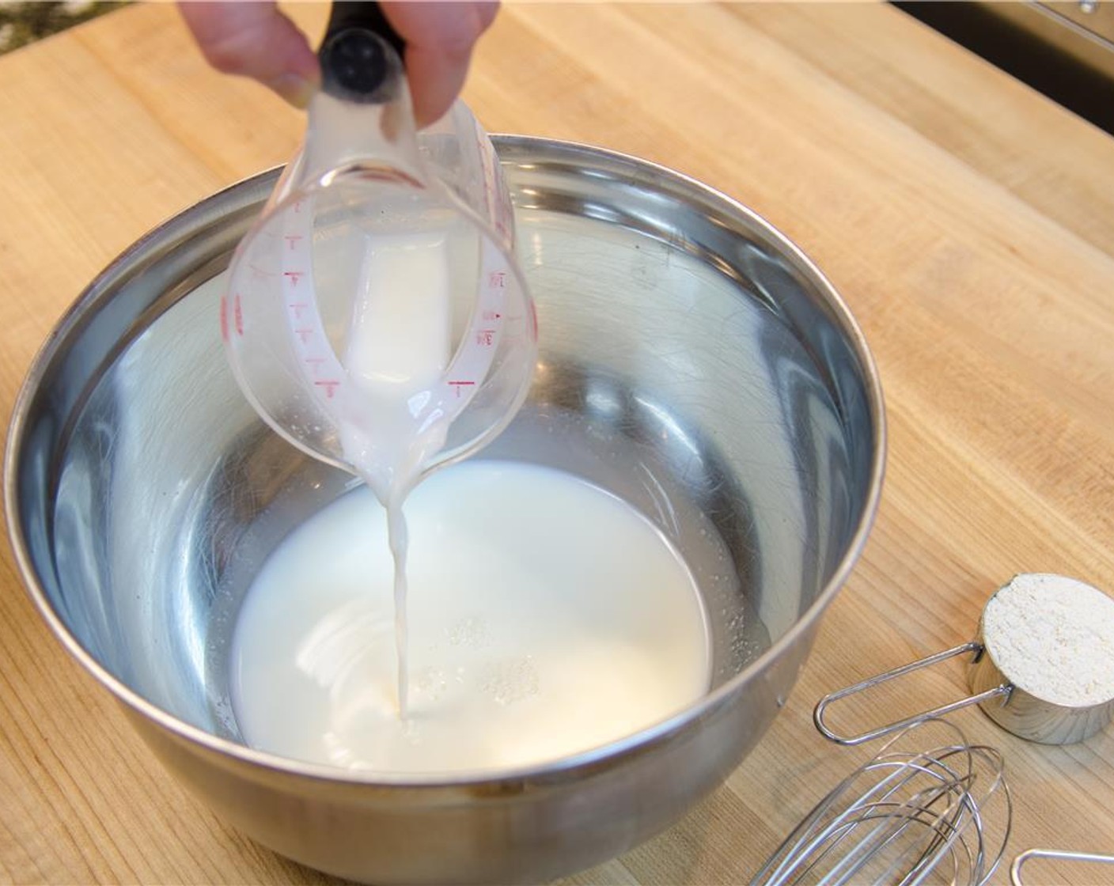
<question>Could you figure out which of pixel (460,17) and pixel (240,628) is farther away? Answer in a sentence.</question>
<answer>That would be pixel (240,628).</answer>
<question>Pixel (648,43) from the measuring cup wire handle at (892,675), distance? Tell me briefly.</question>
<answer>Around 0.372 meters, point to point.</answer>
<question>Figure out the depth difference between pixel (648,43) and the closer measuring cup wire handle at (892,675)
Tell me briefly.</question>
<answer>About 0.234 meters.</answer>
